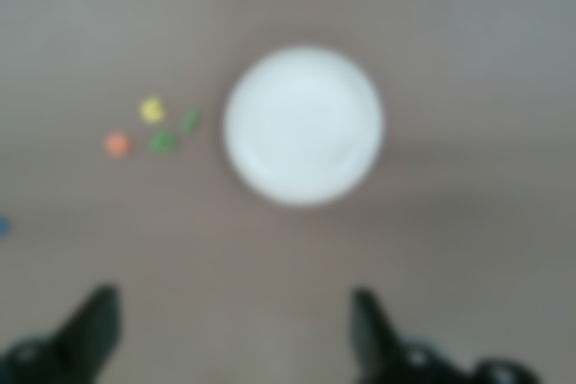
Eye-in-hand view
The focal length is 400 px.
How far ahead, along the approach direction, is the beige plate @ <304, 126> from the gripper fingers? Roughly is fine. 36 cm
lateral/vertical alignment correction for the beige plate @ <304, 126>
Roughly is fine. Right by 7 cm, up by 5 cm
